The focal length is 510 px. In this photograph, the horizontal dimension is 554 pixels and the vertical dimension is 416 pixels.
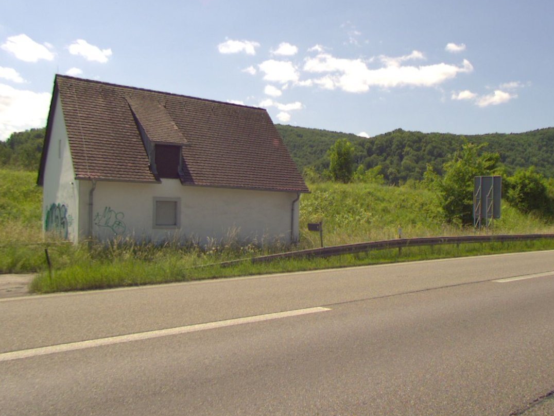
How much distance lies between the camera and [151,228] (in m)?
19.9

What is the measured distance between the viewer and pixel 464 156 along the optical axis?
32.8 metres

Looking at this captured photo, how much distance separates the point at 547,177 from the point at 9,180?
134ft

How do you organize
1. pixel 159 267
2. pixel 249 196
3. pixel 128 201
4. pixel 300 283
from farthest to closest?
pixel 249 196, pixel 128 201, pixel 159 267, pixel 300 283

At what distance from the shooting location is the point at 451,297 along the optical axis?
9504 mm

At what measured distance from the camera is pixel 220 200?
21669mm

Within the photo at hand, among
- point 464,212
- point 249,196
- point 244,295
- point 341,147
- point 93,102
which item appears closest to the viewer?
point 244,295

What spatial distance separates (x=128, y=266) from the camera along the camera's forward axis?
11.7m

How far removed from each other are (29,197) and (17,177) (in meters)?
2.03

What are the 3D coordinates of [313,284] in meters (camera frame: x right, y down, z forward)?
(0.80, 1.64, 11.37)

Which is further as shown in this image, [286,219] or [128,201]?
[286,219]

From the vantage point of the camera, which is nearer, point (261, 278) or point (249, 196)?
point (261, 278)

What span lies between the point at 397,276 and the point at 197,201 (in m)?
10.5

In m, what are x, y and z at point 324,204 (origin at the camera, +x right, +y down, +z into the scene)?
(3.14, -0.22, 34.38)

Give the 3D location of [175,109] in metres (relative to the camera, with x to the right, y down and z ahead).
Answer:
(-4.62, -4.31, 23.16)

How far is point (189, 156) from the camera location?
21.4 metres

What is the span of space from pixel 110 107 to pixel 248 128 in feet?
22.1

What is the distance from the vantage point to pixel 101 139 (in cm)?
1960

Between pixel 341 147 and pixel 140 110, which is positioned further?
pixel 341 147

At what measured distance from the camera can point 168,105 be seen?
23.1 m

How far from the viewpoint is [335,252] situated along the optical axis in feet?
53.9

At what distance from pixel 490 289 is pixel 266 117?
17.6m

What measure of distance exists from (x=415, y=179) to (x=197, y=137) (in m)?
23.3
